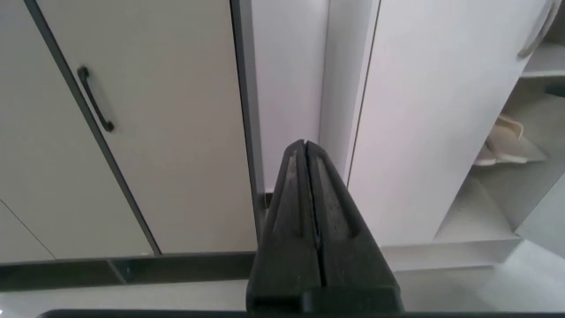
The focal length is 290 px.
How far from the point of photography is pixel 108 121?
0.44 m

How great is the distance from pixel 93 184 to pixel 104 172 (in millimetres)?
40

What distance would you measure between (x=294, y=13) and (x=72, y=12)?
0.39m

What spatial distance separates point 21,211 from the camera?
548 millimetres

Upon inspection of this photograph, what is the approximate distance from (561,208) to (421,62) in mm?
518

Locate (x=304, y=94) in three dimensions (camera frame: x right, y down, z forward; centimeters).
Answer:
(5.6, -16.8, 71.5)

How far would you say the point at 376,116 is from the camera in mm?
462

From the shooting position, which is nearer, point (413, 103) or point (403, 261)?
point (413, 103)

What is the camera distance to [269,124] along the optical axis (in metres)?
0.76

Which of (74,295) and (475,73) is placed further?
(74,295)

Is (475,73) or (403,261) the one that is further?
(403,261)

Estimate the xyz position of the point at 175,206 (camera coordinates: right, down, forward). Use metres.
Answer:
(-0.209, 0.086, 0.567)

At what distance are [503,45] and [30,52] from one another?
63.5 cm

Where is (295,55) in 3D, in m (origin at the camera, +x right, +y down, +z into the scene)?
(0.031, -0.242, 0.649)

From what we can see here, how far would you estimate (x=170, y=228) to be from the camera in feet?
2.00

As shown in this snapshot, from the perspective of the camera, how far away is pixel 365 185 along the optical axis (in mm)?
560

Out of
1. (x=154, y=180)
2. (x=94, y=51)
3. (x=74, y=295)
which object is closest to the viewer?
(x=94, y=51)

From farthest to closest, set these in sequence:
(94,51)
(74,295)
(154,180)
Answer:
(74,295)
(154,180)
(94,51)

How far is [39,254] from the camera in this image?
63.8 centimetres

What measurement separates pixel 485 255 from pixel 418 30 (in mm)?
712

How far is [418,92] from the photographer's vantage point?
438 millimetres

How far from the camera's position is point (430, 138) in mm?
496

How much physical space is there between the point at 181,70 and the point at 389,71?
0.29 m
